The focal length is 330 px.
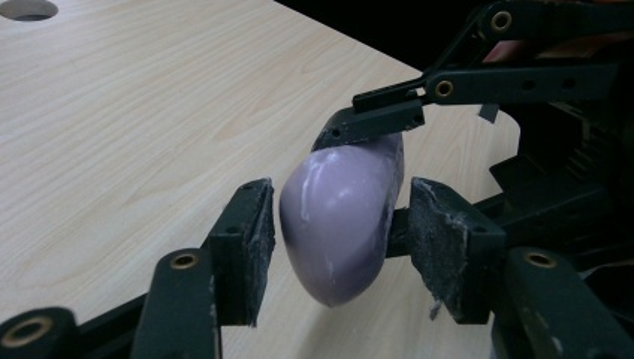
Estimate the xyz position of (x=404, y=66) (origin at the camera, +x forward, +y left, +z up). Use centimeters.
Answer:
(46.5, -12.5, 16.3)

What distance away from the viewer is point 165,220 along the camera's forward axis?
0.227 metres

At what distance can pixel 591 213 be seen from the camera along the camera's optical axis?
0.122 m

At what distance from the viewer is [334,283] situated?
0.093 metres

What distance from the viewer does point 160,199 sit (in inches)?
9.32

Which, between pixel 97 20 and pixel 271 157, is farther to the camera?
pixel 97 20

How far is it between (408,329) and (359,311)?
0.035 metres

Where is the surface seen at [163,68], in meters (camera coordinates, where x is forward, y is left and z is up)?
(0.336, 0.160, 0.116)

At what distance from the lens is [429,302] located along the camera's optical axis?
0.232m

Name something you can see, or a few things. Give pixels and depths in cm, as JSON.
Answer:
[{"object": "purple soap bar", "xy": [340, 214], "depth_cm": 9.1}]

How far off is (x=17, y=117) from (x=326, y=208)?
0.296 meters

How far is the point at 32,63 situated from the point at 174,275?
0.353 meters

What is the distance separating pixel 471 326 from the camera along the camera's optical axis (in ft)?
0.743

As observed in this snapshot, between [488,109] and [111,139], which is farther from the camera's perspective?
[488,109]

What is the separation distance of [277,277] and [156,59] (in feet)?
0.892

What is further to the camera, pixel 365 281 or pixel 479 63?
pixel 479 63

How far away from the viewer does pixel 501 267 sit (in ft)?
0.231

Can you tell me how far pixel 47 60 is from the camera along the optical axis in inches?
11.96
